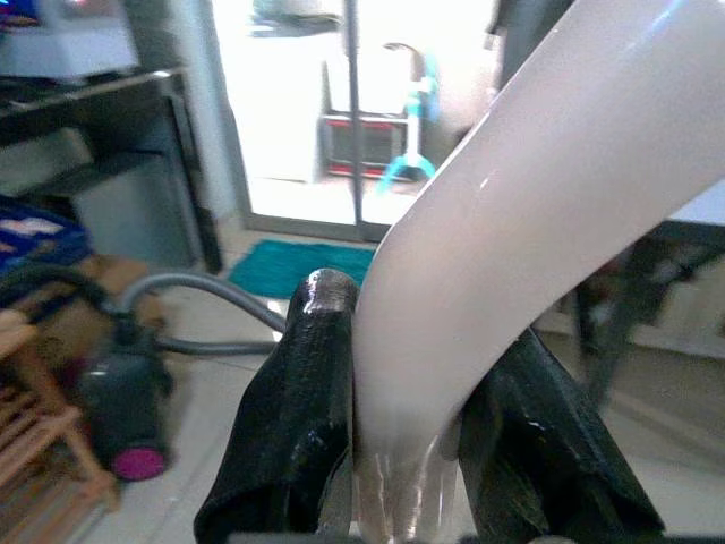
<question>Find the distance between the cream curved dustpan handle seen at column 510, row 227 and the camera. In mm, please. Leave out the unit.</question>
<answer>55</answer>
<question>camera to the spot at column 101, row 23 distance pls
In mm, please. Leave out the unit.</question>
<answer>989</answer>
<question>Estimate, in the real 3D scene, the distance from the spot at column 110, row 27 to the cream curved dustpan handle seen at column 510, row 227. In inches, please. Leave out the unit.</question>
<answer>48.3</answer>
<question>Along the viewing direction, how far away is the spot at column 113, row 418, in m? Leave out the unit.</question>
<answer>0.855</answer>
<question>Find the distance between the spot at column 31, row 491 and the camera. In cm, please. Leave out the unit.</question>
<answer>88.4</answer>
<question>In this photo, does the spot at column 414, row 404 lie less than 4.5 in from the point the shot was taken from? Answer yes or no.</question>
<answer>yes</answer>
